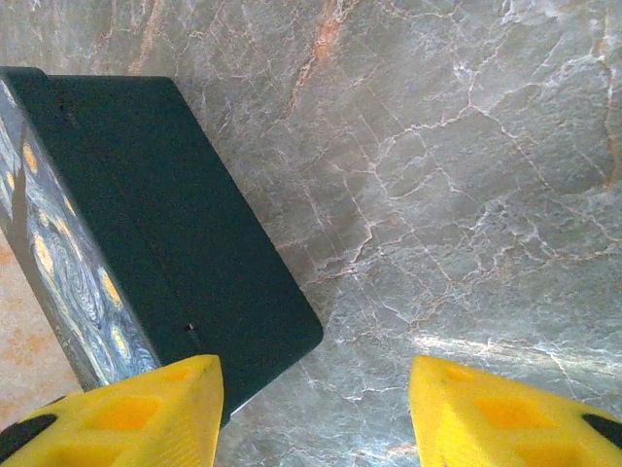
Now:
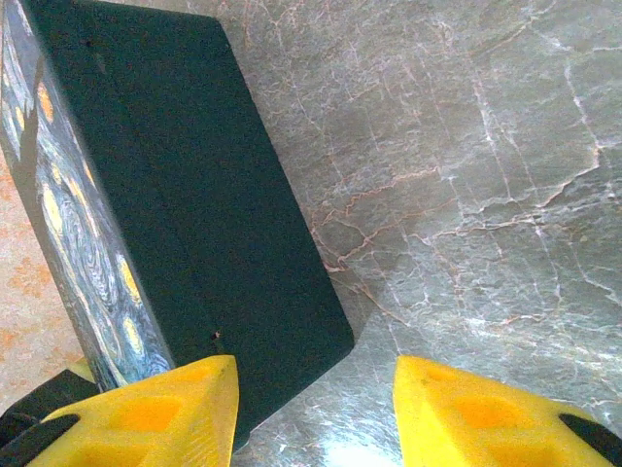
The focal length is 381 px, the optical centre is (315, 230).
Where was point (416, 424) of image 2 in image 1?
on the gripper
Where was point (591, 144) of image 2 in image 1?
[365, 224]
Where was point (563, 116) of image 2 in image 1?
[349, 208]
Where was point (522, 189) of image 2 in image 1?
[341, 252]
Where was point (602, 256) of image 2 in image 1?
[387, 290]
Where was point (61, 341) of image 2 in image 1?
hidden
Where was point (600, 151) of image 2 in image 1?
[370, 228]
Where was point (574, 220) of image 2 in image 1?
[370, 269]
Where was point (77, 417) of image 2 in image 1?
on the gripper
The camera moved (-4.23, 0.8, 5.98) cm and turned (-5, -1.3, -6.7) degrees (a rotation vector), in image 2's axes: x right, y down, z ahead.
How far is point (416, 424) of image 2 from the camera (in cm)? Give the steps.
Same point in image 1: it moves with the camera, so can't triangulate
Estimated depth ~ 7.5 cm
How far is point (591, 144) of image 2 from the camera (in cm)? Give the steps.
Same point in image 1: (365, 224)
Lens distortion: small
With the camera's turn undone = (365, 224) rotated by (5, 1.3, 6.7) degrees = (376, 197)
Parallax in x = 376 - 591 = -215 px
Pixels from centre = 376 - 315 = 61 px
Depth = (focal length * move right - pixels from centre * move ahead) / parallax = (381 * (-4.23) - 61 * 5.98) / (-215) = (-1611.63 - 364.78) / (-215) = -1976.41 / (-215) = 9.2 cm
